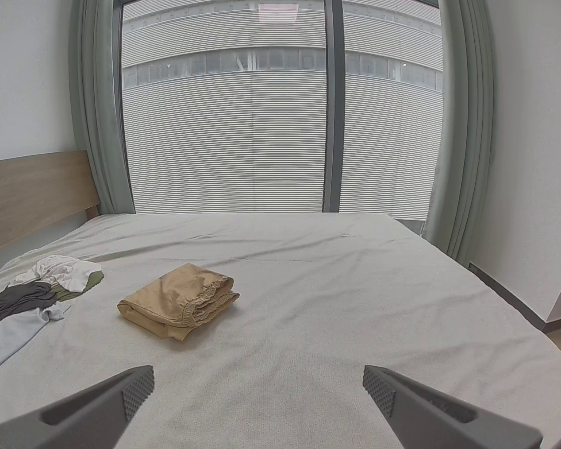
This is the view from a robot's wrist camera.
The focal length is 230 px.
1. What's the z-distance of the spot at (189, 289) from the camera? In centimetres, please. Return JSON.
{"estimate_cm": 52.4}
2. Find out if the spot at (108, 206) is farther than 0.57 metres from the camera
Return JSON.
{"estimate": true}
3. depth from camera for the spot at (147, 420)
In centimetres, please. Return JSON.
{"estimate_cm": 23.1}
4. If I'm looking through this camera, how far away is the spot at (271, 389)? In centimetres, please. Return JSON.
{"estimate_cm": 31.0}
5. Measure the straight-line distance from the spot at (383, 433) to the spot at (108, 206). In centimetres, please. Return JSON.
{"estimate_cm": 179.5}
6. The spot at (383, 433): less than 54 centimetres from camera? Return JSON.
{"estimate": true}
